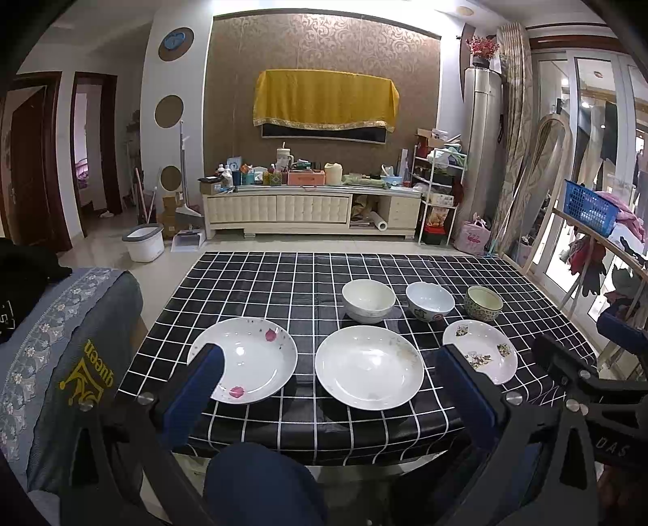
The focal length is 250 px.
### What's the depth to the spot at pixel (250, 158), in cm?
190.3

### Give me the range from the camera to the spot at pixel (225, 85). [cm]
152.8

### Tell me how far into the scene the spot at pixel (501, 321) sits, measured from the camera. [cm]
52.0

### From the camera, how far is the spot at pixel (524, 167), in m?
1.587

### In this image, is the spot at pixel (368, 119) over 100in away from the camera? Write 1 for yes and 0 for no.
0

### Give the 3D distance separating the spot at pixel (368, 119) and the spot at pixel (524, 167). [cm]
150.6

